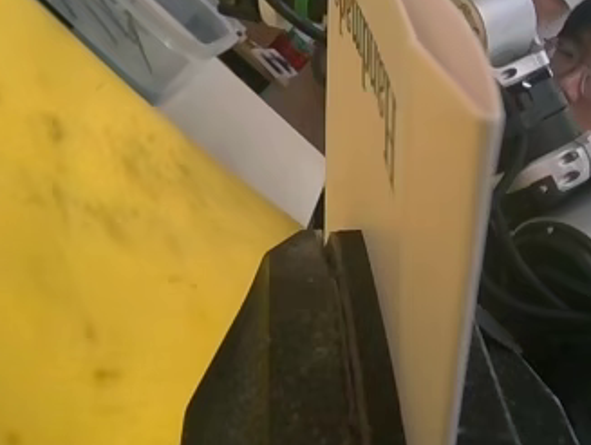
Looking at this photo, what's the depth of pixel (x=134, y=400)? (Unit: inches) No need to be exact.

Roughly 9in.

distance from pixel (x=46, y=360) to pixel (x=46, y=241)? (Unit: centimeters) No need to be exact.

Roughly 5cm.

